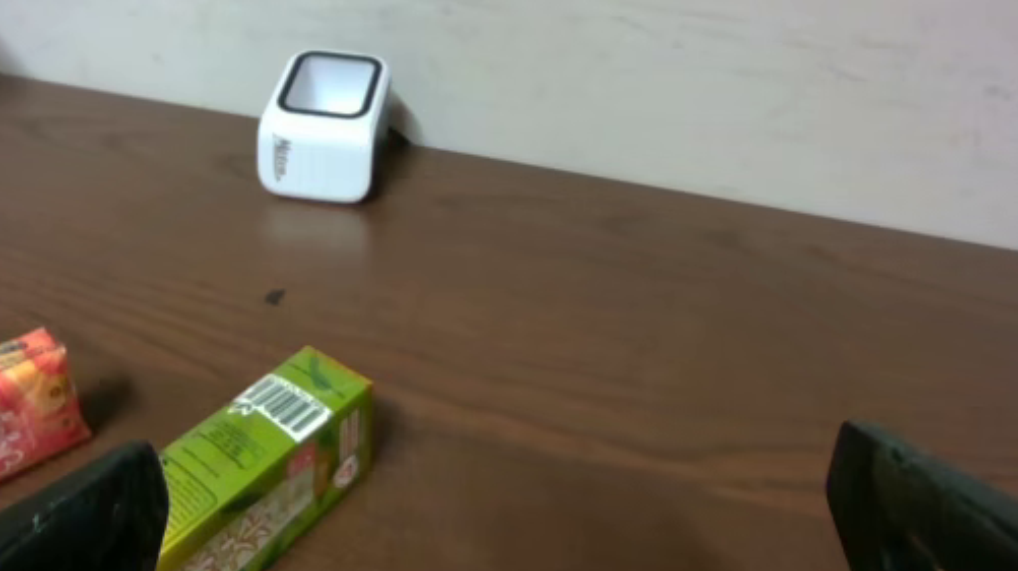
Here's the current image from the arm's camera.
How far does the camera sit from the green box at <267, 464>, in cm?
22.1 centimetres
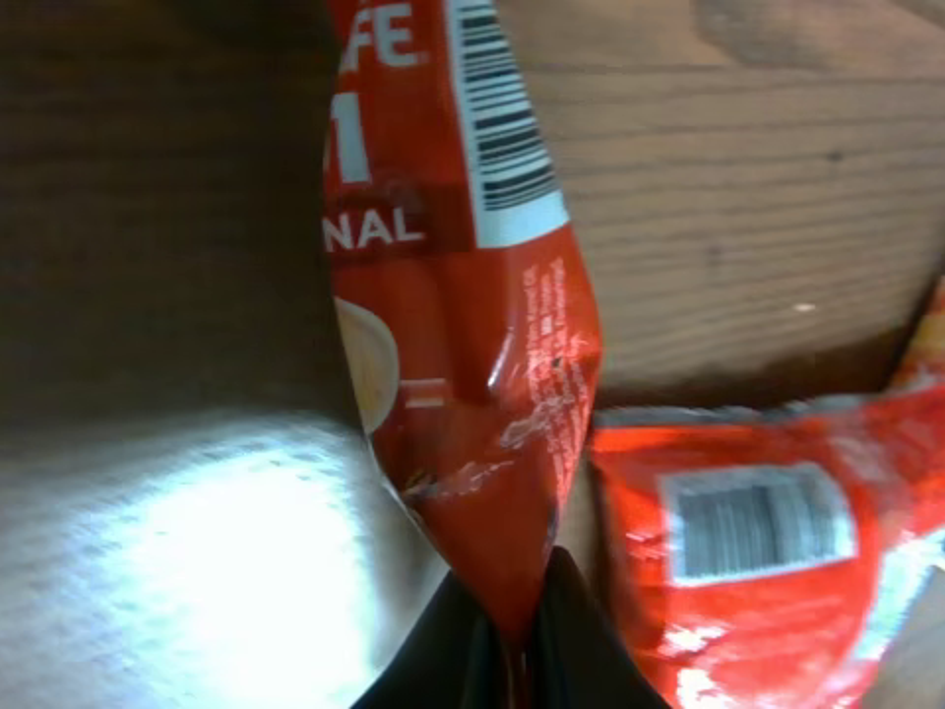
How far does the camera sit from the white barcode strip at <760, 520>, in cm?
12.8 centimetres
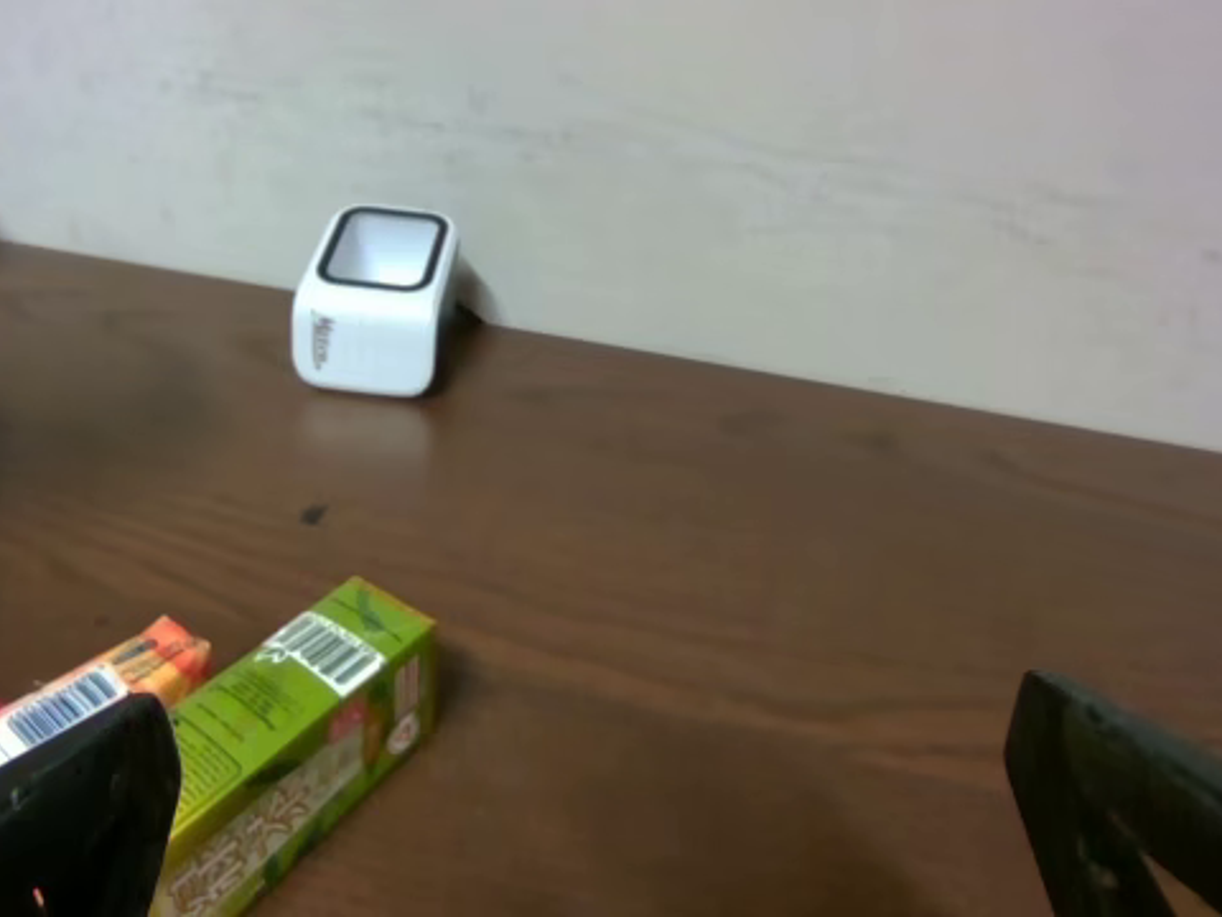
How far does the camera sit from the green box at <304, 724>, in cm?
22.1 centimetres
